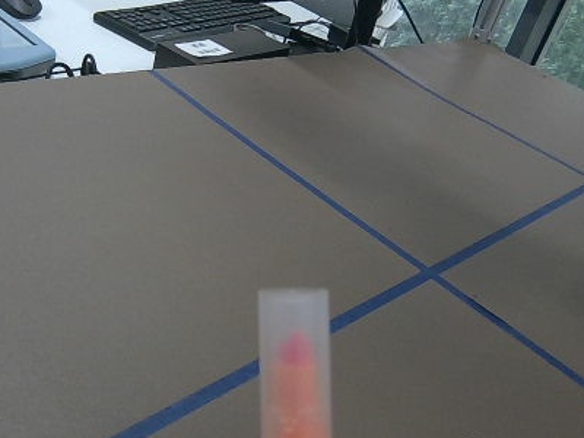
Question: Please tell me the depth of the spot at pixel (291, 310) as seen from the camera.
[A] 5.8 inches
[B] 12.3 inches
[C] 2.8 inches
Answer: [A]

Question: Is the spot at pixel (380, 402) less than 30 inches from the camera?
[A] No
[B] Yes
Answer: [B]

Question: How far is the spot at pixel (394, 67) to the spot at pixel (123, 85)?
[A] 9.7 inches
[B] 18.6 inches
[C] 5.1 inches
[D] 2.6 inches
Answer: [B]

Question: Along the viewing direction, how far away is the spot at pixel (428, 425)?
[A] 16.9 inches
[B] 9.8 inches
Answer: [A]

